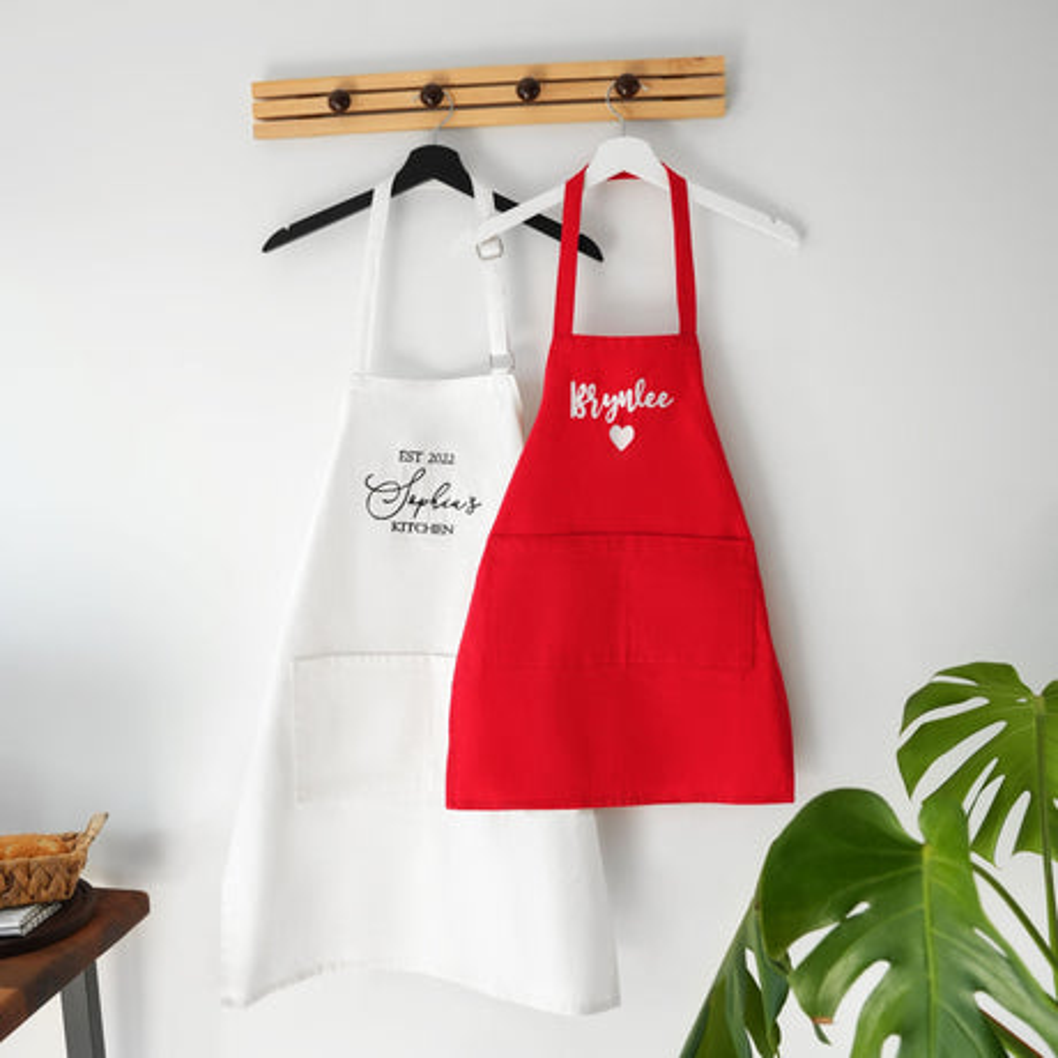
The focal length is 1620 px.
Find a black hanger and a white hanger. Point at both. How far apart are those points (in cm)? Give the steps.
Black hanger: at (408, 180), depth ~ 214.2 cm
White hanger: at (647, 171), depth ~ 209.9 cm
Offset in the image plane ~ 31.2 cm
Depth offset = 214.2 - 209.9 = 4.3 cm
Total distance = sqrt(offset in the image plane**2 + depth offset**2) = sqrt(31.2**2 + 4.3**2) = 31.5 cm
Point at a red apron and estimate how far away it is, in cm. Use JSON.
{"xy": [617, 589], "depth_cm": 209.9}
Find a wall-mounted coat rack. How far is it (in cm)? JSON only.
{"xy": [493, 97], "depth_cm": 214.2}
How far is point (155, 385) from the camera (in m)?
2.240
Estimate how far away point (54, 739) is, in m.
2.277
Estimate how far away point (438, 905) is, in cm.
215.5
